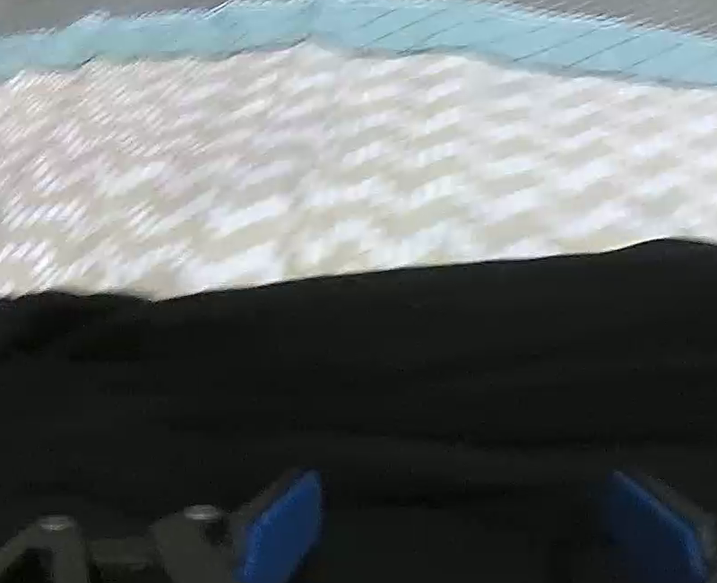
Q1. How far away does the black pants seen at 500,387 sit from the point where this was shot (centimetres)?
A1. Approx. 20.9 centimetres

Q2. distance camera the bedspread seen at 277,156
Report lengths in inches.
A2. Approx. 13.4 inches

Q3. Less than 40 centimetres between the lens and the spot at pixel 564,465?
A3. Yes

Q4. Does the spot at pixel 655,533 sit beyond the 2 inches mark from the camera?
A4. Yes

